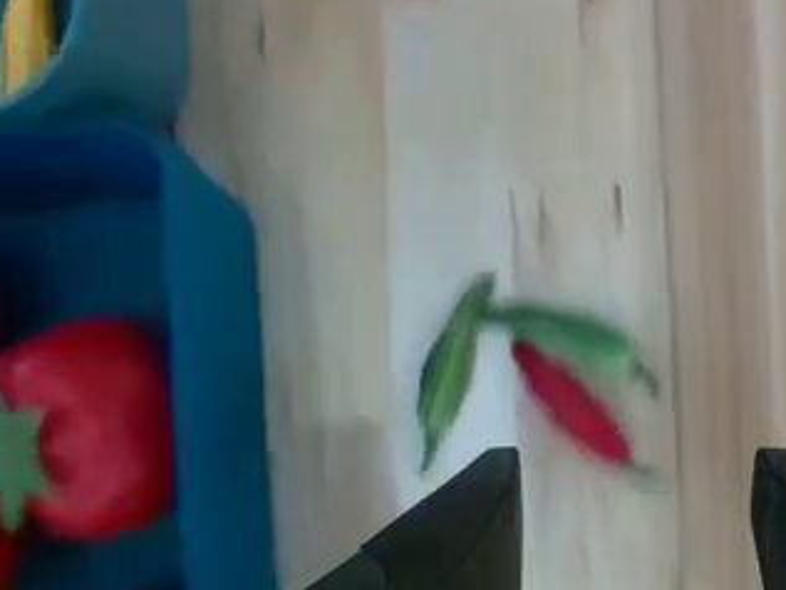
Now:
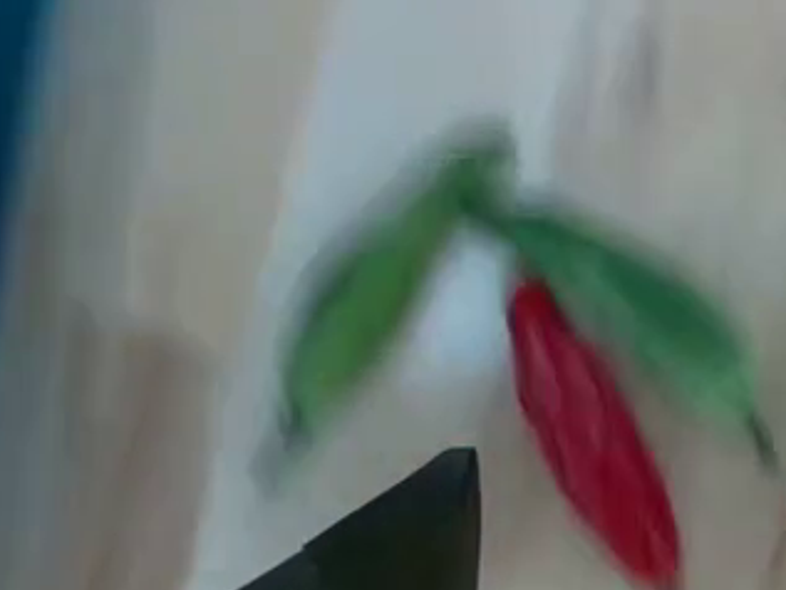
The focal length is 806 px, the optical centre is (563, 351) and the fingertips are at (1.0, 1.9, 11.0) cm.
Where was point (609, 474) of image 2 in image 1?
[584, 417]
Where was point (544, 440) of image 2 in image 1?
[547, 409]
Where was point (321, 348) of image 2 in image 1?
[433, 400]
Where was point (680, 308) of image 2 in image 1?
[593, 331]
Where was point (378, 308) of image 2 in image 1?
[454, 374]
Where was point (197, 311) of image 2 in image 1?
[365, 402]
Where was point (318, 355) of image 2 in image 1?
[433, 404]
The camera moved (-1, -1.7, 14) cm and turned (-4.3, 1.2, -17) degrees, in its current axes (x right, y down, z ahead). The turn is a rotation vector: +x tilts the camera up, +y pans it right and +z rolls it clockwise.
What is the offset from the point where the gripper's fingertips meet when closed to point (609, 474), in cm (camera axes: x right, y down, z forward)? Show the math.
In image 1: (584, 417)
Lens distortion: small
Corrected for the turn = (584, 417) rotated by (4.3, -1.2, 17) degrees = (556, 358)
Shift in y = 358 - 474 = -116 px
Pixels from centre = 358 - 351 = 7 px
Depth = (focal length · move down - pixels from centre · move ahead) / shift = (806 · (-1.7) - 7 · 14) / (-116) = (-1370.2 - 98) / (-116) = -1468.2 / (-116) = 12.7 cm
Right of the camera = (x - centre x) · depth / focal length = (609 - 563) · 12.7 / 806 = 0.7 cm
Down from the camera = (y - centre y) · depth / focal length = (474 - 351) · 12.7 / 806 = 1.9 cm
From the fingertips = (right, down, depth) - fingertips = (0.7, 1.9, 12.7) - (1.0, 1.9, 11.0) = (-0.3, 0.0, 1.7) cm
Between the fingers? no
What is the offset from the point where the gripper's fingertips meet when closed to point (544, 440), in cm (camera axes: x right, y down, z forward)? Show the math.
In image 1: (547, 409)
Lens distortion: small
Corrected for the turn = (547, 409) rotated by (4.3, -1.2, 17) degrees = (523, 340)
Shift in y = 340 - 440 = -100 px
Pixels from centre = 340 - 351 = -11 px
Depth = (focal length · move down - pixels from centre · move ahead) / shift = (806 · (-1.7) - (-11) · 14) / (-100) = (-1370.2 - (-154)) / (-100) = -1216.2 / (-100) = 12.2 cm
Right of the camera = (x - centre x) · depth / focal length = (544 - 563) · 12.2 / 806 = -0.3 cm
Down from the camera = (y - centre y) · depth / focal length = (440 - 351) · 12.2 / 806 = 1.3 cm
From the fingertips = (right, down, depth) - fingertips = (-0.3, 1.3, 12.2) - (1.0, 1.9, 11.0) = (-1.3, -0.6, 1.2) cm
Between the fingers? maybe
